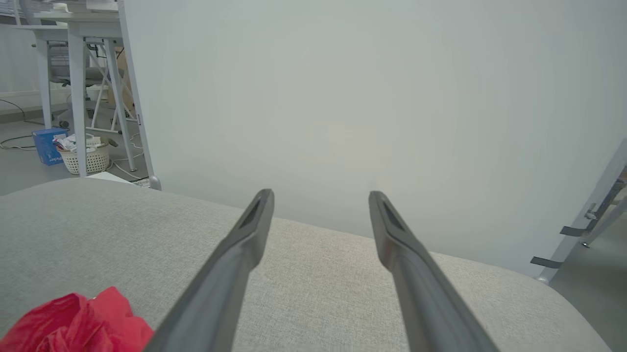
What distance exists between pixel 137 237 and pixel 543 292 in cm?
65.7

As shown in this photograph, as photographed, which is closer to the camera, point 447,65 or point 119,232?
point 119,232

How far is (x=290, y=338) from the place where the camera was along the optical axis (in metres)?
0.255

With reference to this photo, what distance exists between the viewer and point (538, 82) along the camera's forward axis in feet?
1.377

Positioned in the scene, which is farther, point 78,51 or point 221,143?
point 78,51

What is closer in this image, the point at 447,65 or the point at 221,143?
the point at 447,65

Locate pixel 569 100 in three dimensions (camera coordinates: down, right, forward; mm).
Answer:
(-135, 471, 413)

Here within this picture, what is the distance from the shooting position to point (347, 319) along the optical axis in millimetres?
282

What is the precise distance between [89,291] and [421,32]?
65.4 cm

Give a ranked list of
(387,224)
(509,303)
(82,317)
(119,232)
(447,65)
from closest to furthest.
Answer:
(387,224) → (82,317) → (509,303) → (119,232) → (447,65)

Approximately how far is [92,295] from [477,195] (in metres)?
0.686

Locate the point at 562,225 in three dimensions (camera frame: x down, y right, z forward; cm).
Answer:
(11.0, 54.1, 49.4)

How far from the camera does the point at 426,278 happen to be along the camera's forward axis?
67 mm

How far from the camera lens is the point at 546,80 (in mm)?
414

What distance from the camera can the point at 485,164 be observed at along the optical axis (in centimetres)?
50.0

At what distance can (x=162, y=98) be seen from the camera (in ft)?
2.346

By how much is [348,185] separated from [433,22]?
1.258 ft

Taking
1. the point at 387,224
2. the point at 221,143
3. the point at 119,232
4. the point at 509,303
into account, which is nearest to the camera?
the point at 387,224

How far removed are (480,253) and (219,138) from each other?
74.9 centimetres

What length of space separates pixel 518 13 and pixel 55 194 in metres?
0.952

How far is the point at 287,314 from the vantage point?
0.922ft

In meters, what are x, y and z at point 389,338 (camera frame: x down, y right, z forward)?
(0.184, 0.088, 0.266)

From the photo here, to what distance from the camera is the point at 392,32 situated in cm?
46.6
